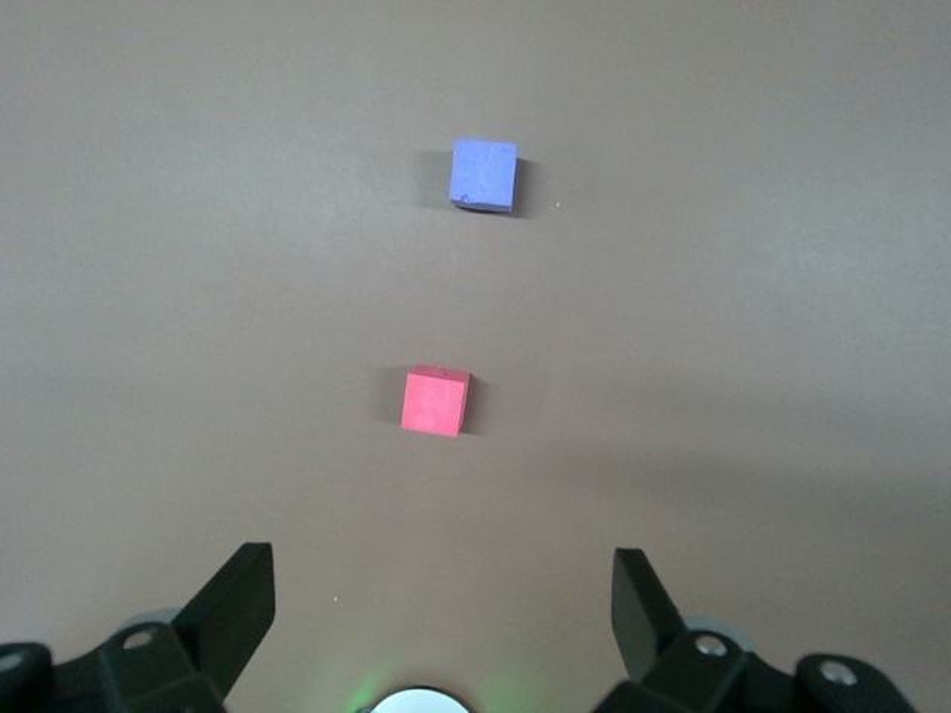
how wide is the red-pink cube, more than 4 centimetres? Reply YES or NO. YES
What depth would a depth sensor at the camera report for the red-pink cube? No need to be exact. Spell it out. sixty centimetres
Could a parallel gripper set to 13 centimetres close around the block located at [483, 164]? Reply YES or NO. YES
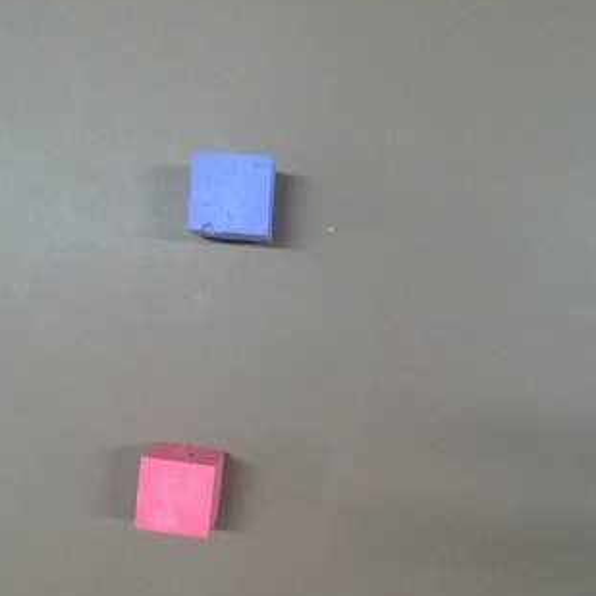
What depth would a depth sensor at the camera report for the block located at [232, 184]? No need to be exact. Spell it out. fifty-six centimetres
